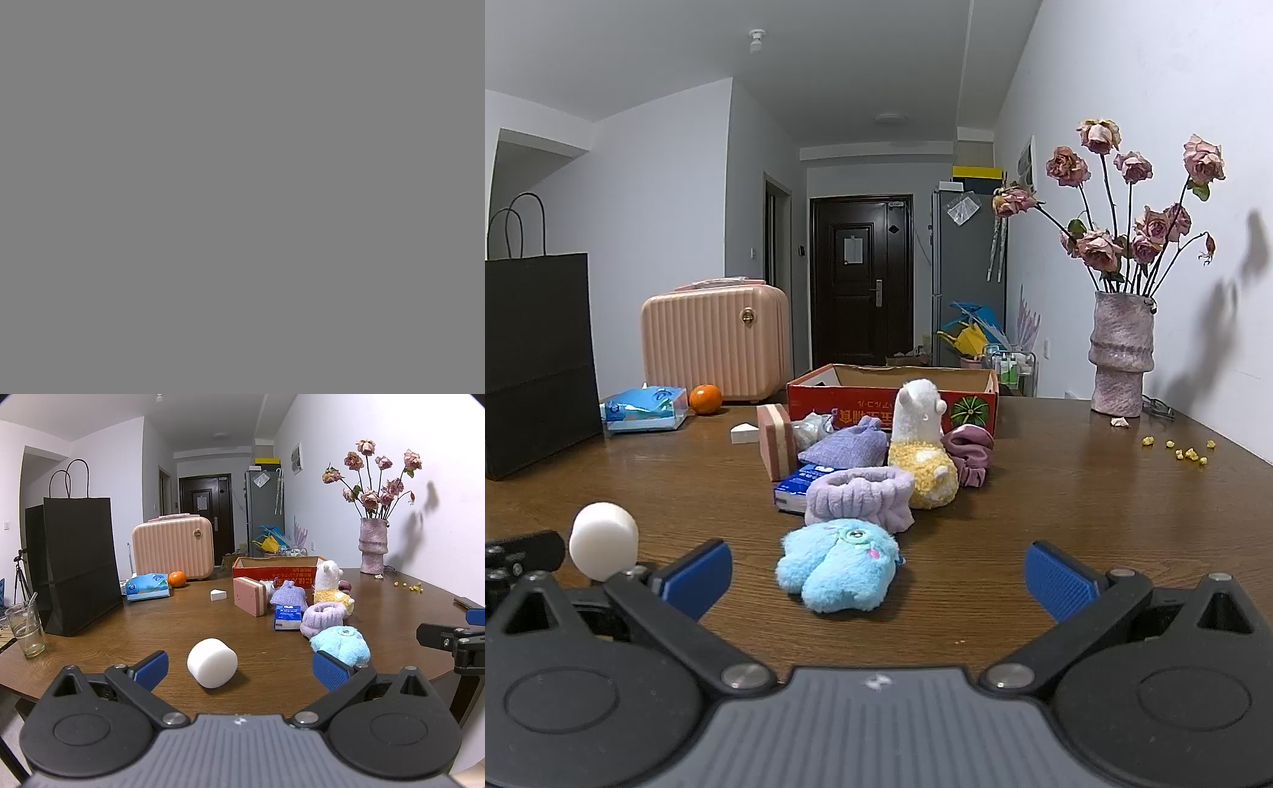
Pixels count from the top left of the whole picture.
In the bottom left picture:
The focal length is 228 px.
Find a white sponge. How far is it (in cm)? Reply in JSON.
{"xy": [212, 663], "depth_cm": 26.5}
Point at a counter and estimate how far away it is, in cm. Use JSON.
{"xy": [152, 624], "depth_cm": 48.7}
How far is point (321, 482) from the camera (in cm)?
175.4
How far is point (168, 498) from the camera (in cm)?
396.8
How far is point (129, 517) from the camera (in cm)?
270.1
